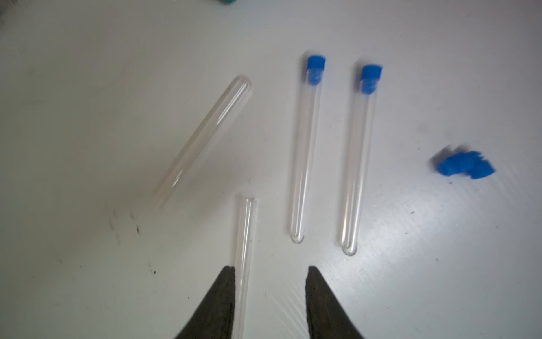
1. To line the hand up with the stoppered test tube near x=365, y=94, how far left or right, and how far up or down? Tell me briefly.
The offset is 9.0 cm right and 6.6 cm up.
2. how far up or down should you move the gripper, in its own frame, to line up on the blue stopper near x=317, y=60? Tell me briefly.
Shift 9.3 cm up.
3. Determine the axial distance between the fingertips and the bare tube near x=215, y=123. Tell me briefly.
12.5 cm more.
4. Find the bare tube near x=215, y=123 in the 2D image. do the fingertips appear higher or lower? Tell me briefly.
In the 2D image, the fingertips appear lower than the bare tube near x=215, y=123.
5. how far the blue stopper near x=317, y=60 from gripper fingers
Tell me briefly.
16.8 cm away.
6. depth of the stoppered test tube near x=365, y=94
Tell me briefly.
17.8 cm from the camera.
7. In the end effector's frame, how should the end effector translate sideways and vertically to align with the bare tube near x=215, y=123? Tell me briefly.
Go 5.4 cm left and 4.1 cm up.
